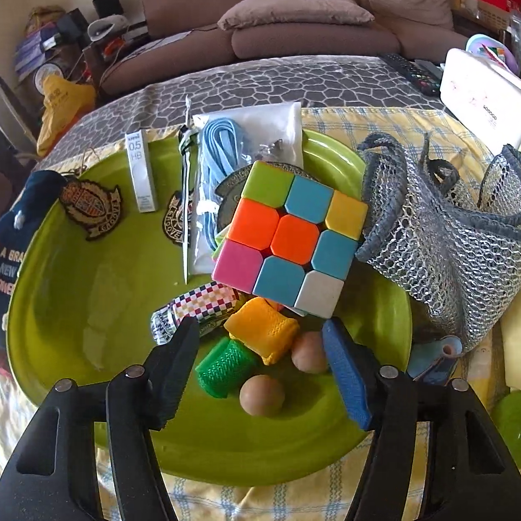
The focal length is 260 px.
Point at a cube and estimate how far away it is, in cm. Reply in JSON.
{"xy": [291, 236], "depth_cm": 10.7}
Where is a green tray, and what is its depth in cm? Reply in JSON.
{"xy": [70, 312], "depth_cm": 17.5}
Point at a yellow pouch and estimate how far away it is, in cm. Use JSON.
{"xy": [262, 328], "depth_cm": 12.7}
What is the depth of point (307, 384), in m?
0.123
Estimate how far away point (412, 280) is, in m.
0.091
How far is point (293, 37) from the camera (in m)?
0.646
